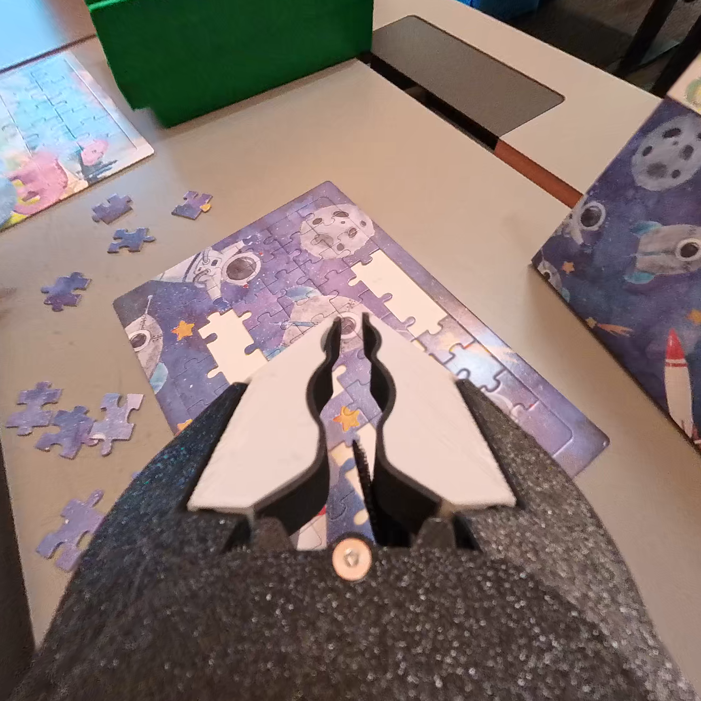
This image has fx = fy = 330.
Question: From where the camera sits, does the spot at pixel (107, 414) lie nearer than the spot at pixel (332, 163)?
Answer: Yes

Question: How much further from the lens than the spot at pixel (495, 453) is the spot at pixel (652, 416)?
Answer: 122 mm

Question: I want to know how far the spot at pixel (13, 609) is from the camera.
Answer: 178 mm

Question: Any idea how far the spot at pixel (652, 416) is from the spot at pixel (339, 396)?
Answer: 192 mm

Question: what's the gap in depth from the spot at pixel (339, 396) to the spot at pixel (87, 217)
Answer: 100 mm

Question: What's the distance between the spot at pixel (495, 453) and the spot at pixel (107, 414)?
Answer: 252 mm

